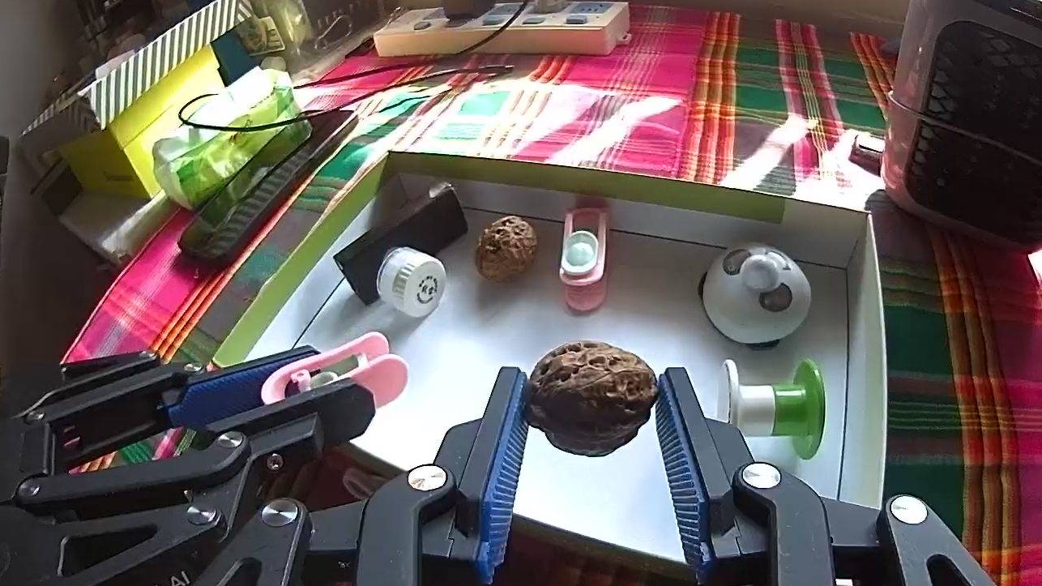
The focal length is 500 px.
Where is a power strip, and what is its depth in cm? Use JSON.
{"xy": [583, 25], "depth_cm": 37.8}
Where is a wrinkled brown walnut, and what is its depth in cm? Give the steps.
Position in the image: (592, 395)
Edge pixels: (530, 375), (647, 421)
Span in pixels = sqrt((647 - 530)^2 + (421 - 375)^2) = 126 px
Physical span: about 2.9 cm
Distance = focal length * physical span / span in pixels = 500 * 2.9 / 126 = 11.5 cm
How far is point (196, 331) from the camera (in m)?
0.220
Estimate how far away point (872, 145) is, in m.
0.262
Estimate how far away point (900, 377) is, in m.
0.168
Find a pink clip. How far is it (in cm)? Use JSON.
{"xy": [381, 369], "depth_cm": 13.6}
